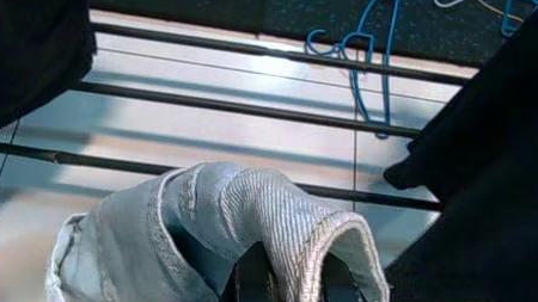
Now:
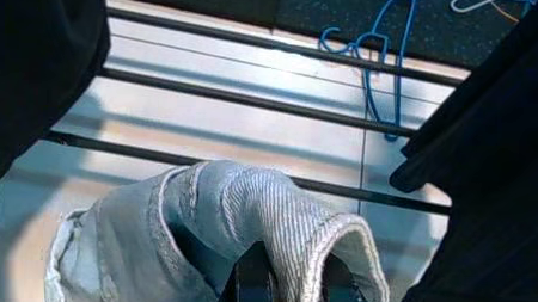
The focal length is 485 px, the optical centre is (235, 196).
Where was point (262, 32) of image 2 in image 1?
[248, 38]
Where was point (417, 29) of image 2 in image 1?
[402, 26]
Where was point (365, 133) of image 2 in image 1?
[355, 133]
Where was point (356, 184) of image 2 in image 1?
[349, 186]
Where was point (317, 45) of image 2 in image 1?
[303, 48]
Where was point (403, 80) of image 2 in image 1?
[391, 78]
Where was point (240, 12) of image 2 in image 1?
[225, 19]
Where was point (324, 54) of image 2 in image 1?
[311, 56]
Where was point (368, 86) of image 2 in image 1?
[357, 86]
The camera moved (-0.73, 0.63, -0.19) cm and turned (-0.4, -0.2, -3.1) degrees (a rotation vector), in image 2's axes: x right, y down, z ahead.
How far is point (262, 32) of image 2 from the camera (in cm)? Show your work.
In image 1: (248, 38)
Lens distortion: small
With the camera's turn undone = (248, 38) rotated by (0.4, 0.2, 3.1) degrees = (258, 35)
Disparity in x = 258 - 262 = -4 px, too small to triangulate
Depth by eye: about 86.5 cm
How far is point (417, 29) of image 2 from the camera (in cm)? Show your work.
In image 1: (402, 26)
Lens distortion: small
With the camera's turn undone = (402, 26) rotated by (0.4, 0.2, 3.1) degrees = (413, 31)
Disparity in x = 413 - 417 = -4 px, too small to triangulate
Depth by eye: about 88.4 cm
